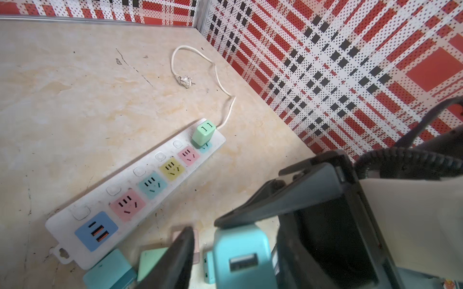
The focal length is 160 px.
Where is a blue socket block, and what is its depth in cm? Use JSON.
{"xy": [98, 229], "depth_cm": 21.3}
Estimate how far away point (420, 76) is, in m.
0.421
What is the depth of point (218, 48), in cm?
74.6
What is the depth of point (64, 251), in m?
0.208
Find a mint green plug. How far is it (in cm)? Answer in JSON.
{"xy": [203, 134], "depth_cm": 31.3}
